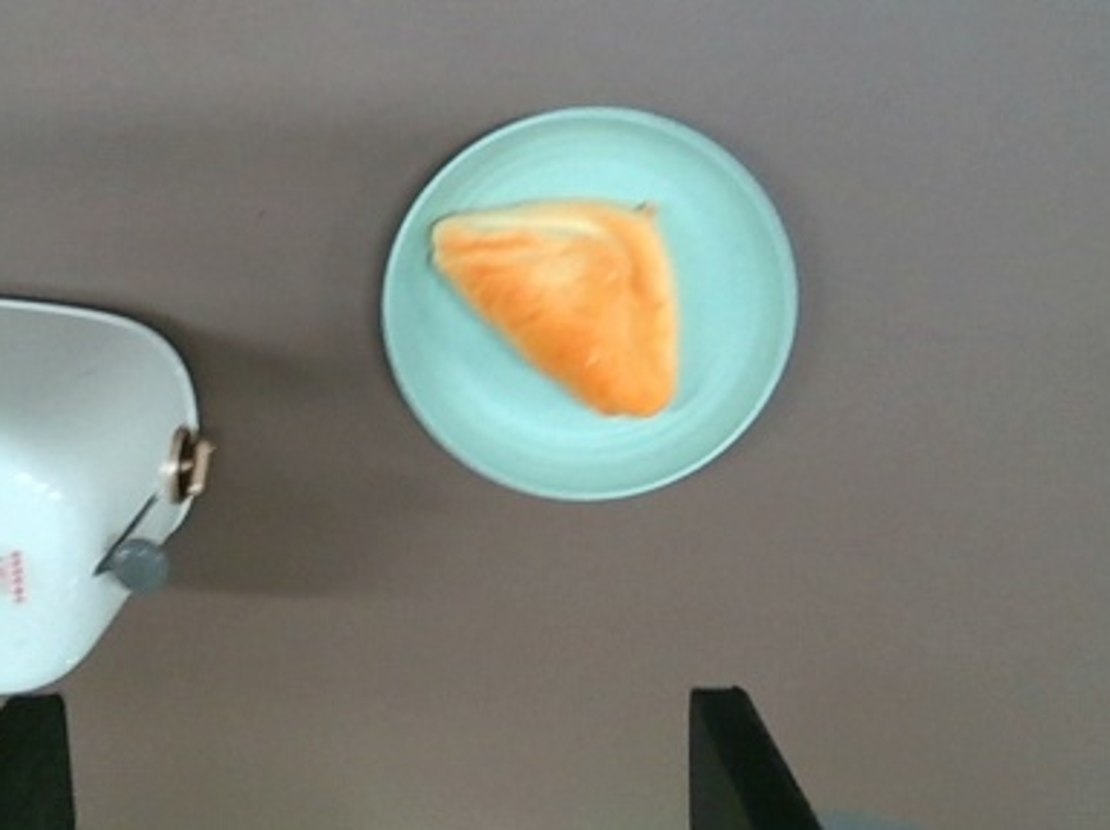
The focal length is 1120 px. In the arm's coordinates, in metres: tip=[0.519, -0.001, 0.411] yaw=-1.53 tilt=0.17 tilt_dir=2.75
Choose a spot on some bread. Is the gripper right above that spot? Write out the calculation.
Bread: at (572, 280)
Going straight down, the gripper lands at: (499, 185)
Offset right in the image ~ 0.034 m
Offset up in the image ~ -0.039 m
Image right, in the arm's axes = (cos(yaw), sin(yaw)) = (cos(-1.53), sin(-1.53)) = (0.041, -0.999)
Image up, in the arm's axes = (-sin(yaw), cos(yaw)) = (0.999, 0.041)
Move = offset right * image right + offset up * image up = 0.034 * (0.041, -0.999) + (-0.039) * (0.999, 0.041) = (-0.038, -0.036) m
New position = tip + move = (0.519, -0.001) + (-0.038, -0.036) = (0.481, -0.037) m
Distance to move = sqrt((-0.038)**2 + (-0.036)**2) = 0.052 m
Lined up (within 0.02 m)? 0.052 >= 0.02, so no
